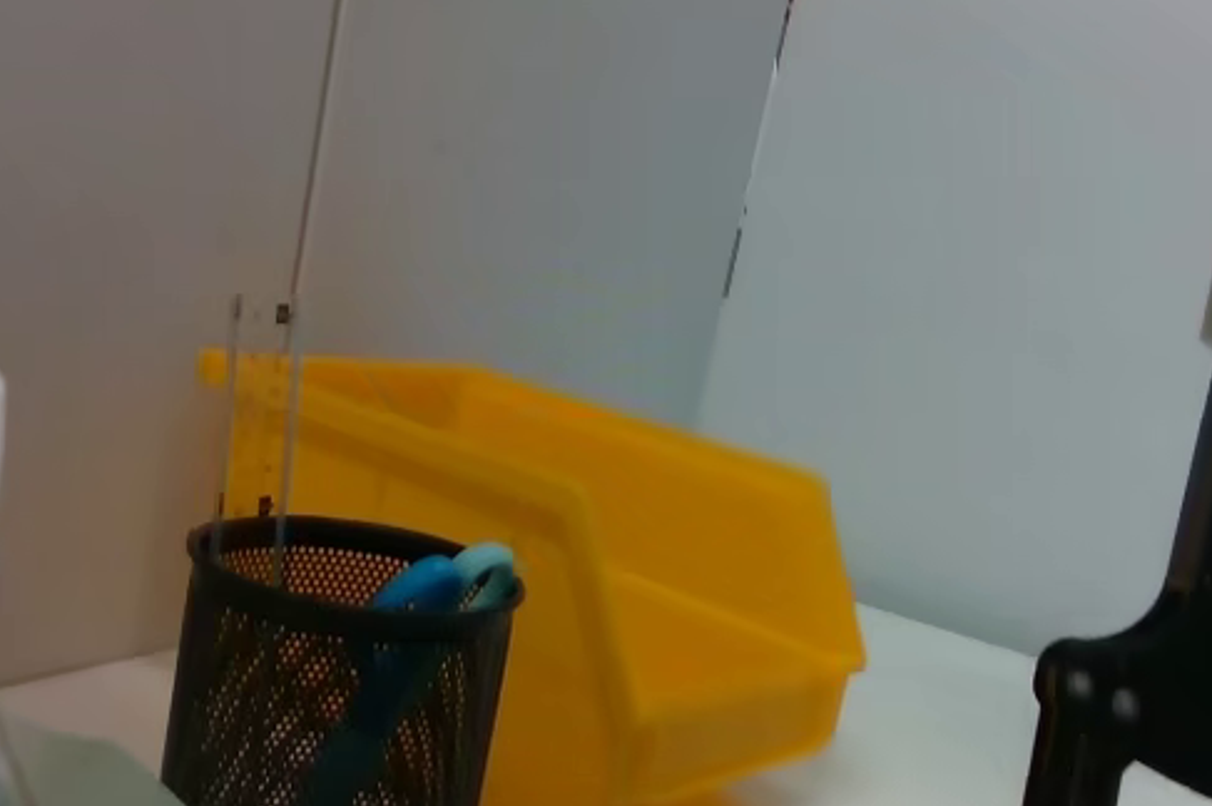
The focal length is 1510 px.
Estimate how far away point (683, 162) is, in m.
0.85
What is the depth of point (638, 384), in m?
0.88
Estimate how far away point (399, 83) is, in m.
0.62
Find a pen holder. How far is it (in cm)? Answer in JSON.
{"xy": [332, 722], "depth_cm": 34.9}
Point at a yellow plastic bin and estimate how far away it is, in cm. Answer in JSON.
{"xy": [685, 643], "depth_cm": 57.9}
